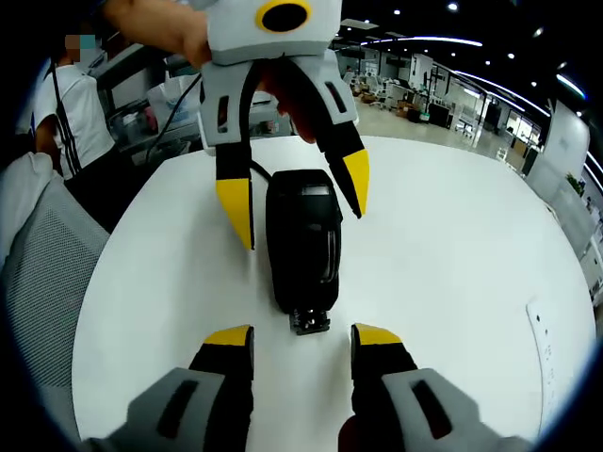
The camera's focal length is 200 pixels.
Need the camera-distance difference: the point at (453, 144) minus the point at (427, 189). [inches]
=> ~95.6 inches
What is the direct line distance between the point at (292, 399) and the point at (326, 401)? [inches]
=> ~0.9 inches
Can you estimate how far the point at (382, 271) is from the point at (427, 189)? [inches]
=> ~7.2 inches
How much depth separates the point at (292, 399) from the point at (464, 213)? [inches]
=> ~5.1 inches
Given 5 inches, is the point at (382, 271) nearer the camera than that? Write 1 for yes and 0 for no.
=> 0
